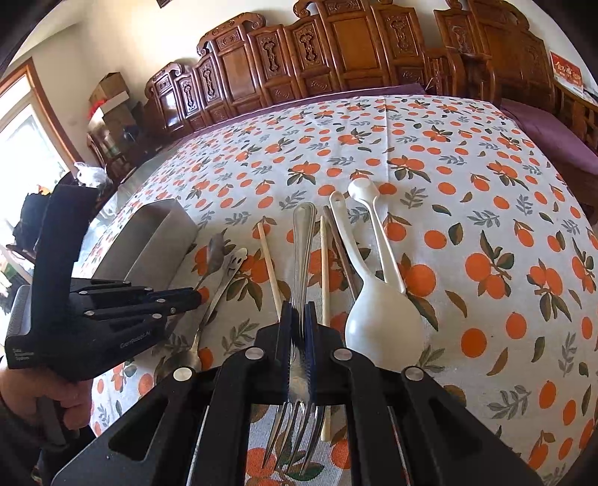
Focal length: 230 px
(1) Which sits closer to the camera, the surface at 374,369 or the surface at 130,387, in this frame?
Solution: The surface at 374,369 is closer.
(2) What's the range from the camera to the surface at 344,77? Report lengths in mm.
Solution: 909 mm, roughly.
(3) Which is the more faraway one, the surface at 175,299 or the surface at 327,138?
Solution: Farther: the surface at 327,138
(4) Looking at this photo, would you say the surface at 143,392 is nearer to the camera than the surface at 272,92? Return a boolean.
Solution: True
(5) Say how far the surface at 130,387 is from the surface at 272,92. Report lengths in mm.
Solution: Straight line: 1412 mm.
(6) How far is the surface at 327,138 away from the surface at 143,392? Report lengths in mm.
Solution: My estimate is 435 mm.
